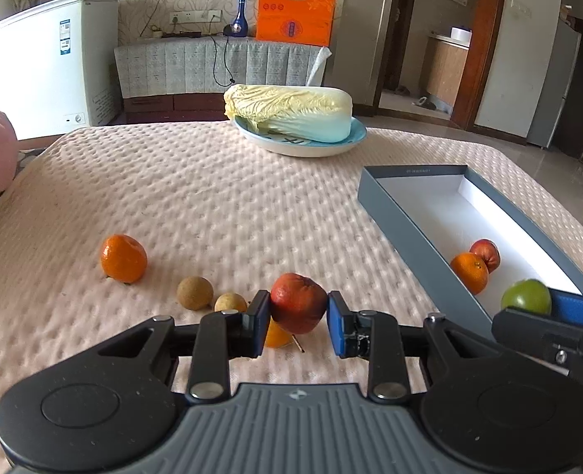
Input: How far from the tangerine at (124,258) is the blue plate at (354,142), in meters? Reply in plain English.
Output: Approximately 0.335m.
Input: How far from pixel (440,196) is the napa cabbage at (290,111), in meters? Reply in plain English.
Output: Approximately 0.239m.
Input: How far from pixel (468,131) is the orange bag at (296,11), in meters? Reply in plain English.
Output: Approximately 1.903m.
Input: How far from the red apple at (299,303) is pixel (524,351), in meters? Reply in plain English.
Output: Approximately 0.104m.
Input: How far from pixel (451,79) is pixel (83,306), in meters? Reply in plain English.
Output: Approximately 3.341m.
Input: How far from pixel (189,11) is pixel (367,55), in meters? Reply in plain English.
Output: Approximately 1.255m.
Input: Depth estimate for the red apple at (299,303), please. Answer in meters. Reply in plain English.
Output: Maybe 0.139m.
